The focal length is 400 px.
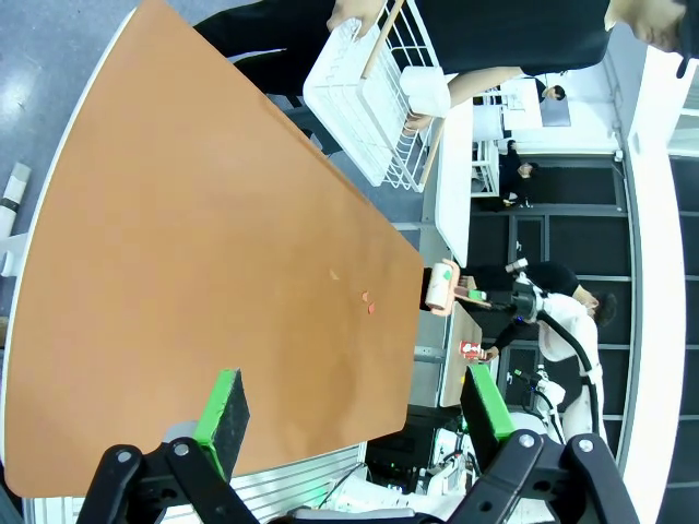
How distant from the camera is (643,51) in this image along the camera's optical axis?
8.054ft

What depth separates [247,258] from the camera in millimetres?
567

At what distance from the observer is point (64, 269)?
315 mm

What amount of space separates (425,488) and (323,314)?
1531 millimetres

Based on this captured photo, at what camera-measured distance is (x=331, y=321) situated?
798 mm

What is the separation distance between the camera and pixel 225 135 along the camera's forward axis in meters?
0.511

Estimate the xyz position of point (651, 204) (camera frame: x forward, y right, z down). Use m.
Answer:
(3.142, 3.054, -0.639)

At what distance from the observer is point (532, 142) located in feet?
12.842

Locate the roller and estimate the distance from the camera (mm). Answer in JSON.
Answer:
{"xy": [442, 288], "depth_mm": 914}

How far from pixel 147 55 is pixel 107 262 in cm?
24.6

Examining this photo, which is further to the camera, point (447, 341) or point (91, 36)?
point (447, 341)

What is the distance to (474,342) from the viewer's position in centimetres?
243.0

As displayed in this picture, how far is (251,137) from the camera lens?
1.833 ft

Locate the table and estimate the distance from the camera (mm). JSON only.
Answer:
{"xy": [198, 241], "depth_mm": 478}

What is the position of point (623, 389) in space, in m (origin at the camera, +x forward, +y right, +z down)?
(3.147, 2.723, 1.207)

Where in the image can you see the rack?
[371,98]

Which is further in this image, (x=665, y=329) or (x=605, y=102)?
(x=605, y=102)

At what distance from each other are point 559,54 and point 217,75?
74.5 cm

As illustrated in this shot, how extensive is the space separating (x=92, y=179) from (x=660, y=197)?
4448 millimetres

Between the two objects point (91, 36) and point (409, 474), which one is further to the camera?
point (409, 474)
